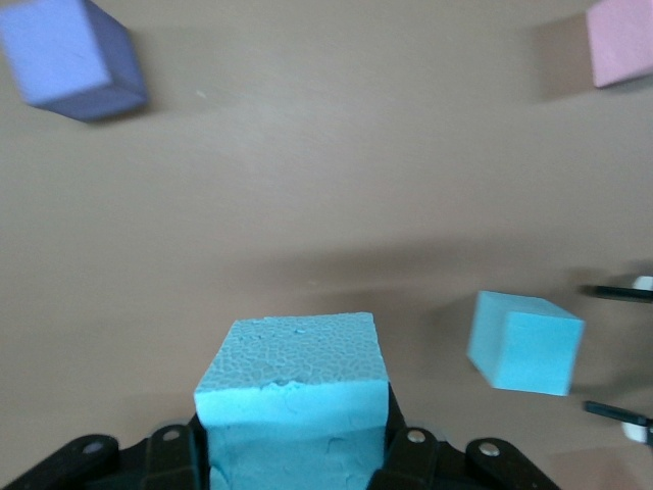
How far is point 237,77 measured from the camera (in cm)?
31.5

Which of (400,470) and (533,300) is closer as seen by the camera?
(400,470)

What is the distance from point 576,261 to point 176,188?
13.86 inches

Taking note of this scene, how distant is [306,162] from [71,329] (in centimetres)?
25.4

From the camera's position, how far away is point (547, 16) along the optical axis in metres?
0.312

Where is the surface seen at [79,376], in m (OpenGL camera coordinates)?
(-0.227, -0.115, -0.355)

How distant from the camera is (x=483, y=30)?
0.313m

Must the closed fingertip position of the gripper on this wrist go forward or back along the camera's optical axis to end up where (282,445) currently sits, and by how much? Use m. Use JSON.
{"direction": "back", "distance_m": 0.046}

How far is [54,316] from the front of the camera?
1.134 feet

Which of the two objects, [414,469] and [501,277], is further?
[501,277]

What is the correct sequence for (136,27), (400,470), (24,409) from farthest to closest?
(24,409) > (136,27) > (400,470)

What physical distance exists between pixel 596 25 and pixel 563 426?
350 millimetres

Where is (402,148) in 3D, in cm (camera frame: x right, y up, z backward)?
(6.0, 8.4, -32.7)

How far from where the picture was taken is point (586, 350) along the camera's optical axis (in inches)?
14.16

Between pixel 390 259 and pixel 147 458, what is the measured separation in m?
0.264

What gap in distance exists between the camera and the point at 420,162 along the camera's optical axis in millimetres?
329

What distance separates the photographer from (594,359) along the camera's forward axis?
0.361 meters

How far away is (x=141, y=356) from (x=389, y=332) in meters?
0.224

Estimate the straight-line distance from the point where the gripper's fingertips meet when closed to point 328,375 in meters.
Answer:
0.051

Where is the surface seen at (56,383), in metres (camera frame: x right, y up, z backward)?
(-0.248, -0.122, -0.356)

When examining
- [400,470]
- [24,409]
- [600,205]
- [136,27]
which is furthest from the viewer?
[24,409]

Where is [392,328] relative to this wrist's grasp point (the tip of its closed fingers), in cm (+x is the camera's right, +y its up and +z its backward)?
(6.6, -0.8, -18.9)

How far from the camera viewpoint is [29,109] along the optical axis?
31.7cm

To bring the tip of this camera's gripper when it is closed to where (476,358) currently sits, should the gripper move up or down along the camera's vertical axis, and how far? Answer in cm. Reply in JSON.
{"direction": "down", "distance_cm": 3.2}

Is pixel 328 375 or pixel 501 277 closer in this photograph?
pixel 328 375

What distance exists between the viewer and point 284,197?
1.090ft

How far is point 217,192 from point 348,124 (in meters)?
0.122
